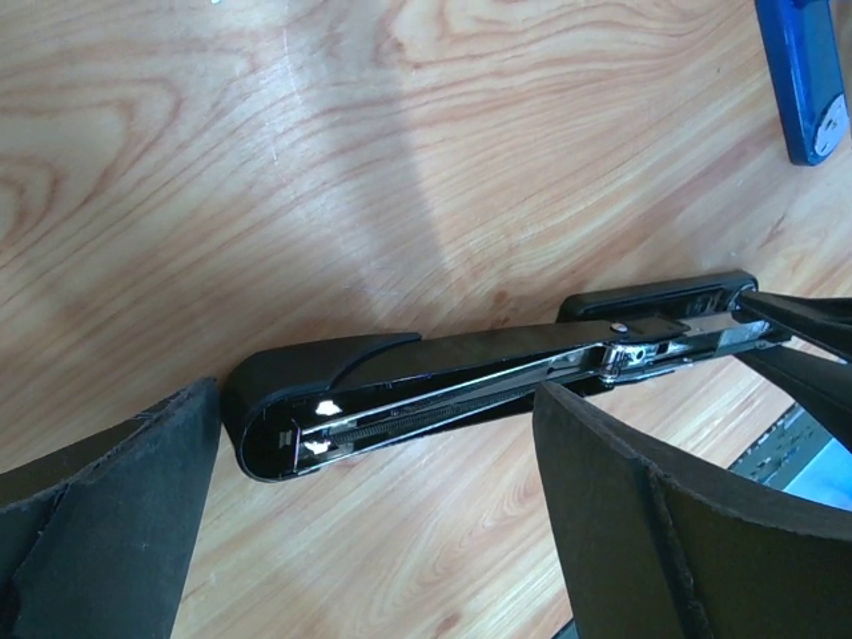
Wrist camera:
forward distance from the fingertips along the gripper's pointing direction to the blue stapler at pixel column 831, row 39: 15 cm.
left/right shift for the blue stapler at pixel column 831, row 39: Right by 18 cm.
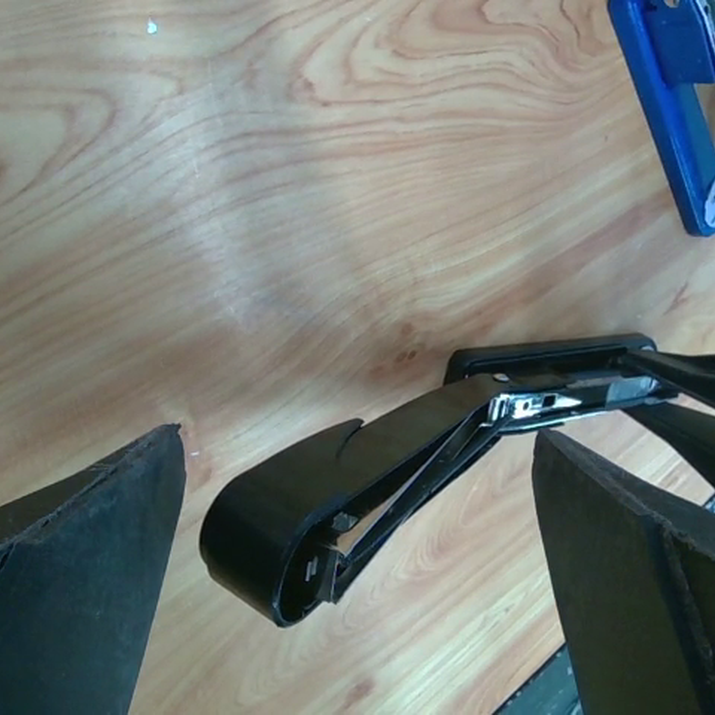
forward distance from the fingertips along the gripper's pointing direction to the blue stapler at pixel column 678, row 33: 17 cm.
left/right shift for the blue stapler at pixel column 678, row 33: Right by 12 cm.
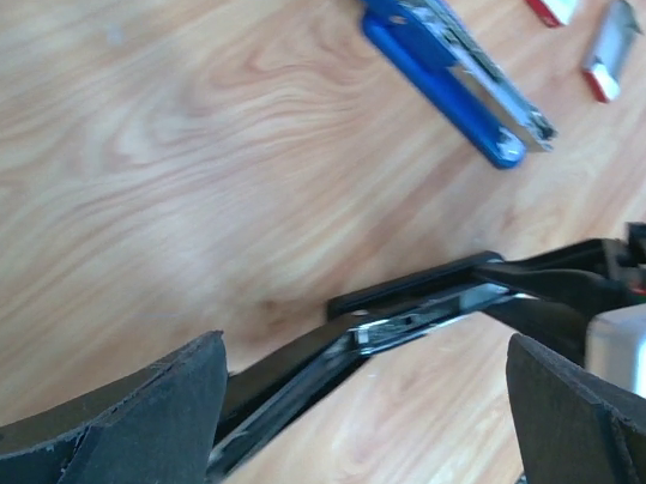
forward distance from the fingertips along the gripper's pointing direction to the blue stapler at pixel column 411, row 26: 18 cm.
left/right shift for the blue stapler at pixel column 411, row 26: Right by 2 cm.
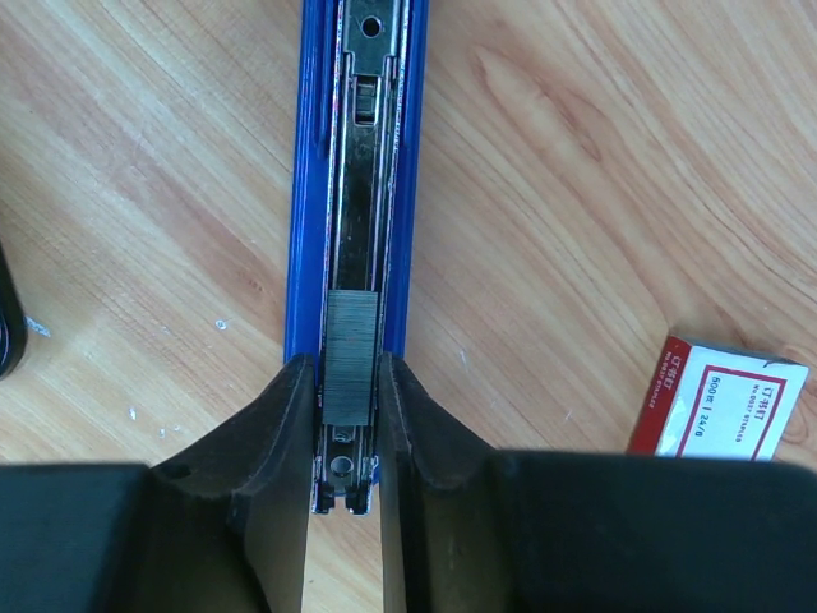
left/right shift for the box at pixel column 721, row 395: Right by 12 cm.
